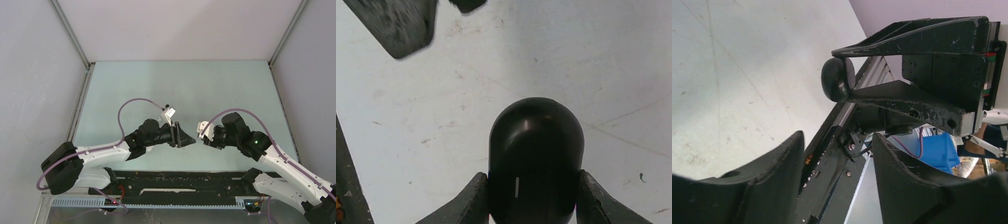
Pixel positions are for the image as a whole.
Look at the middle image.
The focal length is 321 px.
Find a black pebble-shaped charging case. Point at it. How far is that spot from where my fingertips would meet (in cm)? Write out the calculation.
Where the fingertips would meet: at (533, 178), depth ≈ 14.9 cm
Black pebble-shaped charging case: at (535, 169), depth ≈ 12.8 cm
Forward = object depth − fingertip depth = 12.8 − 14.9 = -2.1 cm
Right of the fingertips ≈ 0.1 cm
Down from the fingertips ≈ -0.6 cm
Total distance = √(forward² + right² + down²) = √((-2.1)² + 0.1² + (-0.6)²) = 2.2 cm
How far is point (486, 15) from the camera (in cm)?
26.9
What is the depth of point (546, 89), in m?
0.291
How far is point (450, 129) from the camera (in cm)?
26.9
